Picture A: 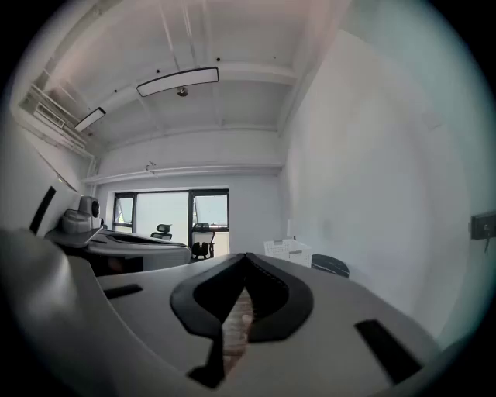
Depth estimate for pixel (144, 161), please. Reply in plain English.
7.0 feet from the camera.

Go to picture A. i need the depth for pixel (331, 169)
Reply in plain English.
Approximately 2.9 feet.

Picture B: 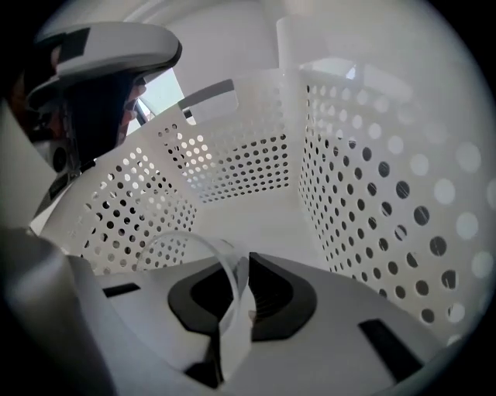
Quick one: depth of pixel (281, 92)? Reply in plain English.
0.4 feet, roughly.

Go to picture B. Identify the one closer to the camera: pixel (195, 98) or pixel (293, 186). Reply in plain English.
Should be pixel (195, 98).

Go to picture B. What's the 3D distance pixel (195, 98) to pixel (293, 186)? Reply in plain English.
~0.8 feet

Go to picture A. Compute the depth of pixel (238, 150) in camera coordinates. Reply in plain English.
It's roughly 7.6 feet from the lens.

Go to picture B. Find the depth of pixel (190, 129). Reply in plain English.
It's about 0.5 feet away.

